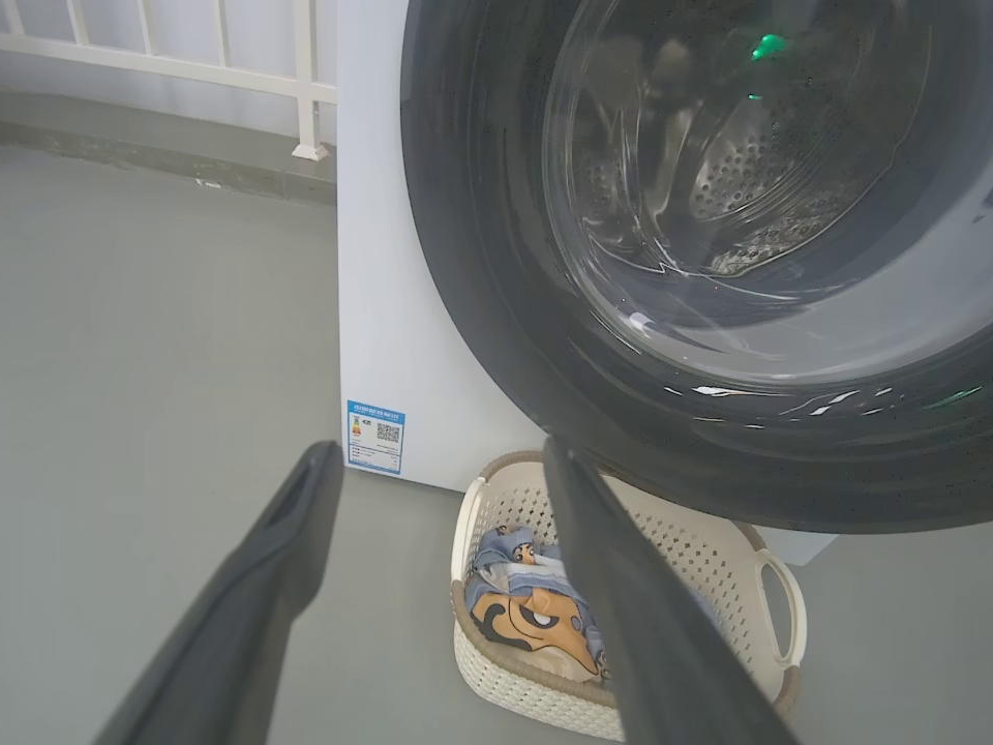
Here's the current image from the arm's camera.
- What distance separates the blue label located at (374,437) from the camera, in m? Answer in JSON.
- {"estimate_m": 0.590}
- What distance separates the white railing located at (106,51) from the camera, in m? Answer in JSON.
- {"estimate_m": 1.167}
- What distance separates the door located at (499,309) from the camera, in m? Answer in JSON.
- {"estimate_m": 0.428}
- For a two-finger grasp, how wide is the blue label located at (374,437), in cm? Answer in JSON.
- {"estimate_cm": 6.5}
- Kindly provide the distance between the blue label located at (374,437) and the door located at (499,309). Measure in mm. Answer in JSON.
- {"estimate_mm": 244}
